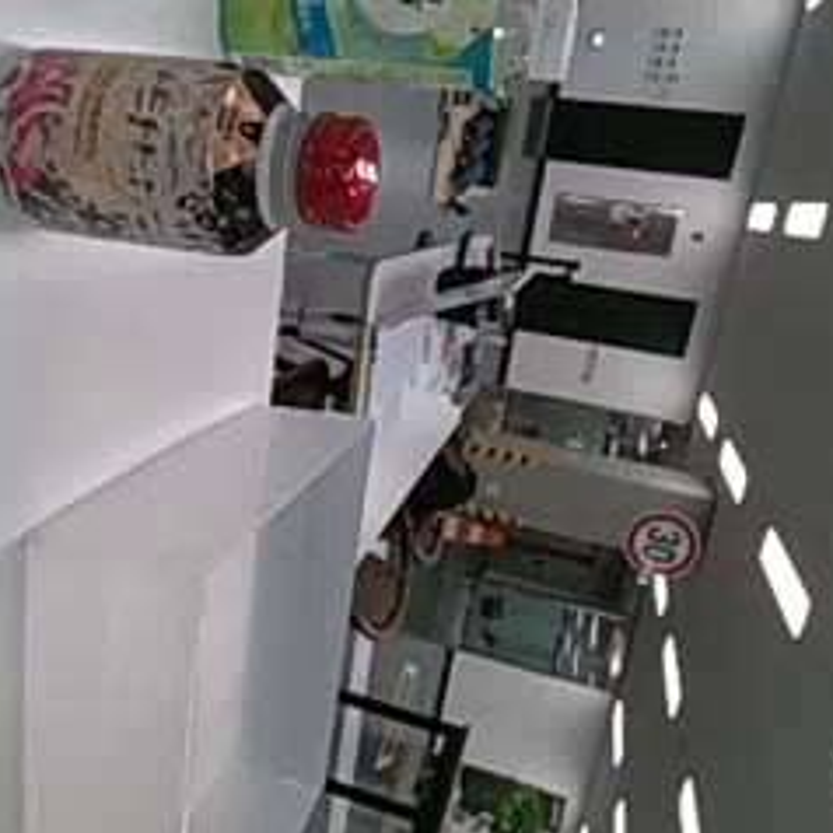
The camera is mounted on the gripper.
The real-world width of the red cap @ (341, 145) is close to 0.03 metres.
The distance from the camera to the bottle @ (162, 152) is 0.23 metres.
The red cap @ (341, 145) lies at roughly 0.24 metres from the camera.
